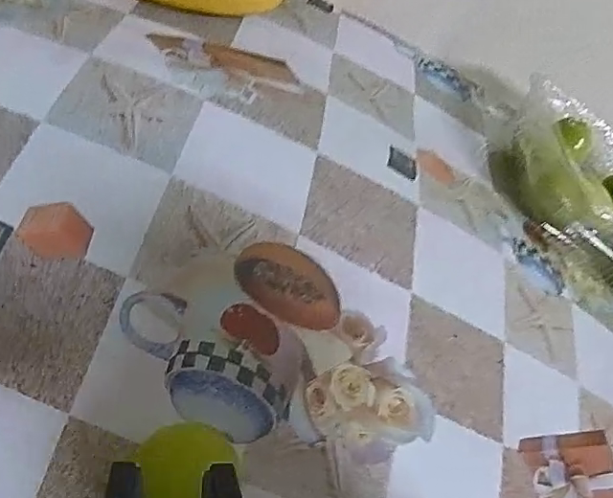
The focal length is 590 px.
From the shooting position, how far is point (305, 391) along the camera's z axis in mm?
240

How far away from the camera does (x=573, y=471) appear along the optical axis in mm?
295

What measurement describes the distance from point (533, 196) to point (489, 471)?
203mm

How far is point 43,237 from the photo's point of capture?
0.222 m

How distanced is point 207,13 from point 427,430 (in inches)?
11.37

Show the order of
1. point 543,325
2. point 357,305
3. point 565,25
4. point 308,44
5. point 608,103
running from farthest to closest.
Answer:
point 608,103 > point 565,25 > point 308,44 > point 543,325 > point 357,305

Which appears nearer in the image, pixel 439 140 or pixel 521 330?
pixel 521 330

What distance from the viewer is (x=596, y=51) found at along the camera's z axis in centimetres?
45.1

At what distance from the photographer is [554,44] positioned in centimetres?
45.6

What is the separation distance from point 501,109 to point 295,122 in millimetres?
241

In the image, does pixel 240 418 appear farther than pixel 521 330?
No

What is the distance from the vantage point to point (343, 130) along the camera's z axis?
35.2 centimetres

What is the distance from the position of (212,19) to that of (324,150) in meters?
0.125

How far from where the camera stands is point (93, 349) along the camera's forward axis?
8.13 inches

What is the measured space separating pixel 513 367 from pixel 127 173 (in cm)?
22.8

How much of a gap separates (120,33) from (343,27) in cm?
18.8

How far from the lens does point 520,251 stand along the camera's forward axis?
0.375 m

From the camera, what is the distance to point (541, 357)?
0.330m

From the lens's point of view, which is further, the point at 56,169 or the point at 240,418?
the point at 56,169

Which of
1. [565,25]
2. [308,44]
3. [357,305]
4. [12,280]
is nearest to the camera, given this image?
[12,280]

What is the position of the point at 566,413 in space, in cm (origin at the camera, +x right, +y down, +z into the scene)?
(15.9, 8.9, 31.7)

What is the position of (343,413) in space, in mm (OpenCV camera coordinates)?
(17, 68, 243)

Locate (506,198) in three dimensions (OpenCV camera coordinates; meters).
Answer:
(0.143, -0.038, 0.403)
